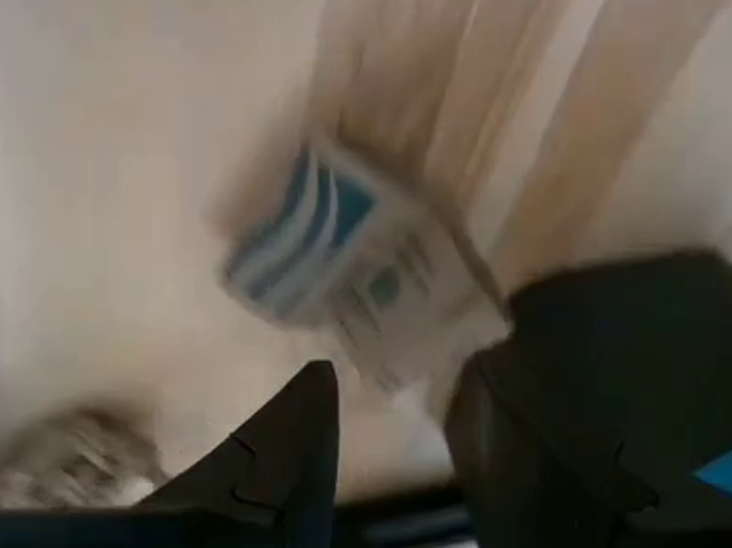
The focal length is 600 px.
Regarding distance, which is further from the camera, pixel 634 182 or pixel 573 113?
pixel 634 182

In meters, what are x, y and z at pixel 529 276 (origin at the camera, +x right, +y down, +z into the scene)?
(0.072, 0.001, 0.267)

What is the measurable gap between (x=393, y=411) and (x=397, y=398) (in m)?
0.011

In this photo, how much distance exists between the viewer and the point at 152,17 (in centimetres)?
14.9

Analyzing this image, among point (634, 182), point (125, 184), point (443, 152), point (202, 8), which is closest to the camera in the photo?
point (202, 8)

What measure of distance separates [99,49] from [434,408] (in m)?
0.236

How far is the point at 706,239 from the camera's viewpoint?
290 millimetres

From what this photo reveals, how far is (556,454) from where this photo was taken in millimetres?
73

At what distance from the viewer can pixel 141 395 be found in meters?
0.241

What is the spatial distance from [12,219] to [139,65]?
61 mm

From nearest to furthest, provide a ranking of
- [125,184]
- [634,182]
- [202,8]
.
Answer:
[202,8]
[125,184]
[634,182]

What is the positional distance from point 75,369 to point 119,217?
0.072 m

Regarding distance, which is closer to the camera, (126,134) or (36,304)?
(126,134)

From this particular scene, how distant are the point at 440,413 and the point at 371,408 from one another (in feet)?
0.152

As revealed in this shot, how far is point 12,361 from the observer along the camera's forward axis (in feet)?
0.682

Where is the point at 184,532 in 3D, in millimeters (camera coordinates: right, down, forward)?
(-10, 15, 34)

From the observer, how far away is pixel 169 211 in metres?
0.187

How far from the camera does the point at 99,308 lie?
204mm

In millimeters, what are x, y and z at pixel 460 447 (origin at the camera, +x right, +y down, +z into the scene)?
(50, 92, 316)

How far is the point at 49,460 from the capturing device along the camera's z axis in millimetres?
230

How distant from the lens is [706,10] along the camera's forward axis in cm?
19.8

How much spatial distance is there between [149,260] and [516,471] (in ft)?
0.489

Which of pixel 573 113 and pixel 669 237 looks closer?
pixel 573 113
